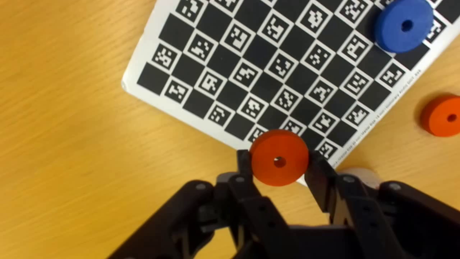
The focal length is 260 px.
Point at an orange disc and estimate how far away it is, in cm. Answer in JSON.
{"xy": [278, 150], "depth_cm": 16.1}
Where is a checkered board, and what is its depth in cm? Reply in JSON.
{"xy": [251, 67], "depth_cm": 20.4}
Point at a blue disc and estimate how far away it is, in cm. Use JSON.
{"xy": [404, 21], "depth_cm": 18.7}
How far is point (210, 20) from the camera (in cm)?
19.0
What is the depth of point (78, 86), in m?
0.231
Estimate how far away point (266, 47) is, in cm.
19.8
